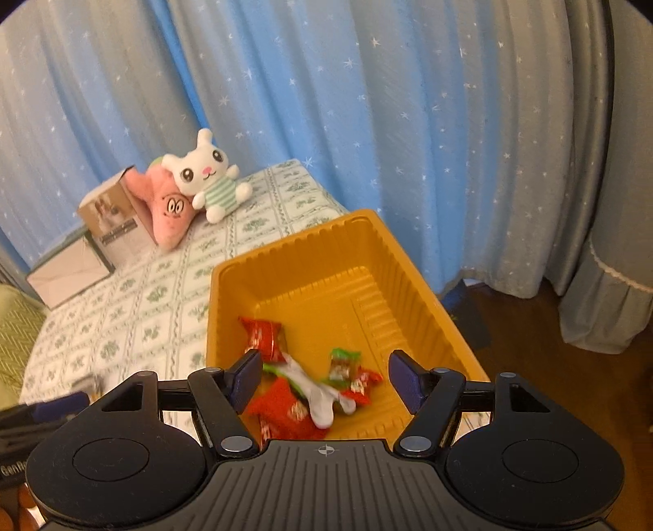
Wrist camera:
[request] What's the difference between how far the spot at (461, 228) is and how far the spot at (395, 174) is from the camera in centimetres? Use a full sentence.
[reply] The spot at (461, 228) is farther from the camera than the spot at (395, 174) by 18.1 centimeters.
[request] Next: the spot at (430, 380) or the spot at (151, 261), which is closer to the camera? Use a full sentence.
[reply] Of the two, the spot at (430, 380) and the spot at (151, 261), the one nearest the camera is the spot at (430, 380).
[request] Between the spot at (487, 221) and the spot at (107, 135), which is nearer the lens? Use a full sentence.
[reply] Comparing the spot at (107, 135) with the spot at (487, 221), the nearer to the camera is the spot at (107, 135).
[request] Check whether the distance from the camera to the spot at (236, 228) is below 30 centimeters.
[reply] No
